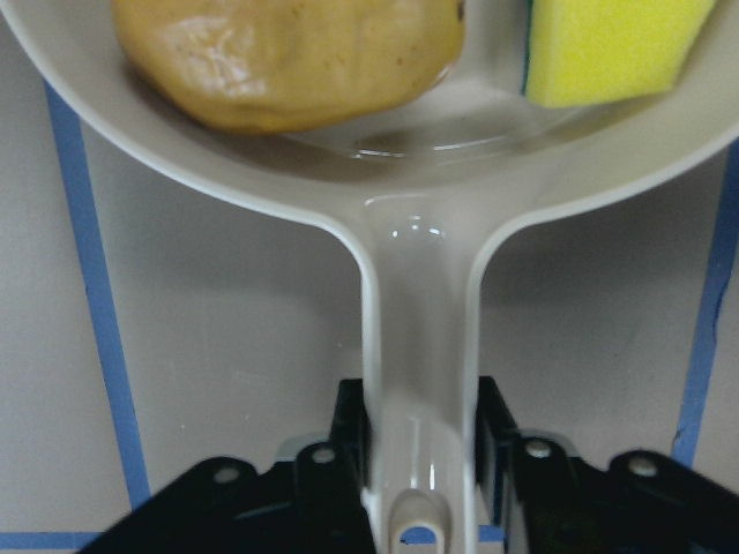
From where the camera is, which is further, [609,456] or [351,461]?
[609,456]

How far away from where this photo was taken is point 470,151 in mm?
181

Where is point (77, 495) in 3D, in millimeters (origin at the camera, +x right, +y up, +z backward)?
(-131, -96, -234)

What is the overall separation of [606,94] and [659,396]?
0.134 meters

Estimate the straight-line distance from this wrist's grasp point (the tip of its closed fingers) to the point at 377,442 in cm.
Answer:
2.5

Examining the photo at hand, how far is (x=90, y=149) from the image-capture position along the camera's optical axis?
0.190m

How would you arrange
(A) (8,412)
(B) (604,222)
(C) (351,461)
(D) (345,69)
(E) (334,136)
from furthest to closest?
(A) (8,412)
(B) (604,222)
(E) (334,136)
(D) (345,69)
(C) (351,461)

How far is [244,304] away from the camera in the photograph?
20.8 centimetres

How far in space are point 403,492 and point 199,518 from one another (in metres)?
0.070

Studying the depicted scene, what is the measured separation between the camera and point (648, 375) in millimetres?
220

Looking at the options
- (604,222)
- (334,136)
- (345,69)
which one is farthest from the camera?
(604,222)

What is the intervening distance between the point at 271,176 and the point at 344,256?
57mm

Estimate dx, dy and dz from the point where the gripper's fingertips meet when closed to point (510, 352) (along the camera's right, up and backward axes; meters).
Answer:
(0.041, 0.008, -0.057)

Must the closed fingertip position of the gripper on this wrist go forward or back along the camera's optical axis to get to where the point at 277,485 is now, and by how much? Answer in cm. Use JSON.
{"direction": "back", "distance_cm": 5.2}

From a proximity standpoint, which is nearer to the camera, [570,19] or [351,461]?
[351,461]

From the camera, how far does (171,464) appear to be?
9.05 inches

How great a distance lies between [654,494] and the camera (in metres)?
0.097

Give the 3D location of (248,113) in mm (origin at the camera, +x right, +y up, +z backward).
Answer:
(-33, 41, -138)

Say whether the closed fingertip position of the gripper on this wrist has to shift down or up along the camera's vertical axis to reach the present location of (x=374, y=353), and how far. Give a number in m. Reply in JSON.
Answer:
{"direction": "up", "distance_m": 0.018}

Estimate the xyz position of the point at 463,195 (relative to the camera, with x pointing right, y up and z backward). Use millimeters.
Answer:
(24, 22, -151)

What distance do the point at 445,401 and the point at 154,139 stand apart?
10.1 centimetres

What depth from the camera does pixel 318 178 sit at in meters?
0.163

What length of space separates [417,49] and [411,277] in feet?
0.193

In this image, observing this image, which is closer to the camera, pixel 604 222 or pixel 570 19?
pixel 570 19

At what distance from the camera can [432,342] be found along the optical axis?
0.148 meters

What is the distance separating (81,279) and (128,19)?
0.366ft

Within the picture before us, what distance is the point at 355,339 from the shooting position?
0.700ft
